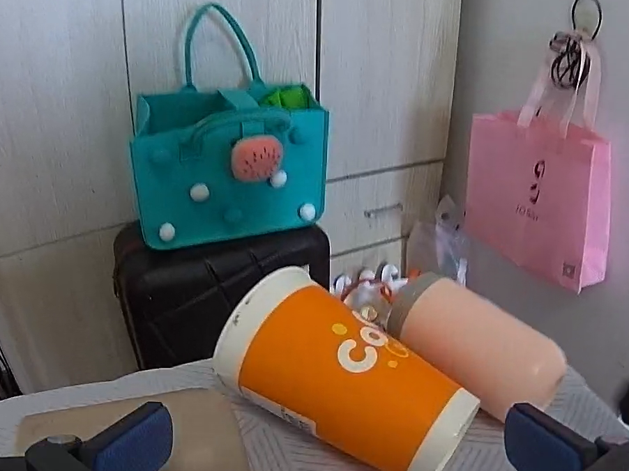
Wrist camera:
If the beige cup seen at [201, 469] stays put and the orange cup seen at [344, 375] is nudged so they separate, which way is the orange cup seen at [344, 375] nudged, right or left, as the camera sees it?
Right
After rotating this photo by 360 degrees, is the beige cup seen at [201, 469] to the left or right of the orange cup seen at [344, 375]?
Left
